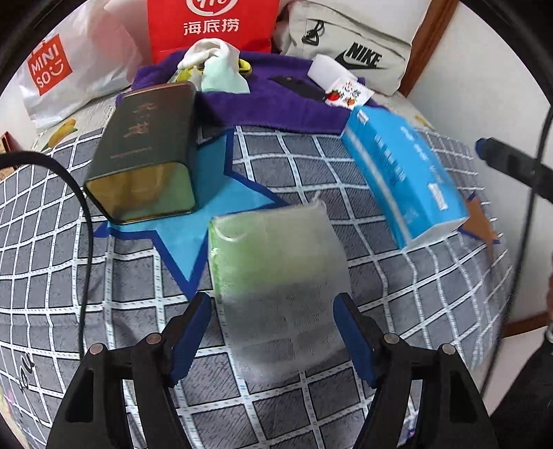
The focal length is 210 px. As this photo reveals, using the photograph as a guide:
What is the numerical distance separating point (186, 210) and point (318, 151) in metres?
0.154

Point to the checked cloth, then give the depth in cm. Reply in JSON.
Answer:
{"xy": [311, 166], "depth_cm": 20.8}

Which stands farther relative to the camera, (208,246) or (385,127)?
(385,127)

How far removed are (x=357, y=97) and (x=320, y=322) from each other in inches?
11.32

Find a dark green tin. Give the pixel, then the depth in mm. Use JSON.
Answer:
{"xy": [144, 155], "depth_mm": 109}

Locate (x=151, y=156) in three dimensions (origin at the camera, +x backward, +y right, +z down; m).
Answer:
(-0.110, -0.076, -0.043)

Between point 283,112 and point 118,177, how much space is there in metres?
0.173

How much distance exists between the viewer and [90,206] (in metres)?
0.142

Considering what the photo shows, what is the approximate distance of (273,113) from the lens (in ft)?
0.685

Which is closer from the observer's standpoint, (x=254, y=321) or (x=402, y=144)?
(x=254, y=321)

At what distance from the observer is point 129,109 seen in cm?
13.0

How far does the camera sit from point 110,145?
10.9 centimetres

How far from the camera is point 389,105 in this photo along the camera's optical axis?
1.216ft

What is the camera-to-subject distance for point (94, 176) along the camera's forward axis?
3.83 inches

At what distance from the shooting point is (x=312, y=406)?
4.24 inches

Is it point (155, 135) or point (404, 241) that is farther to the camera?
point (404, 241)

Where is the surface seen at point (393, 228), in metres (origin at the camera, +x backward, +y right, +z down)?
(-0.187, 0.114, 0.002)

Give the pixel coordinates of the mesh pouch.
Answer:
[276,284]

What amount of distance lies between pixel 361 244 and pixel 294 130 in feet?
0.475

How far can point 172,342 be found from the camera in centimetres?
6.5
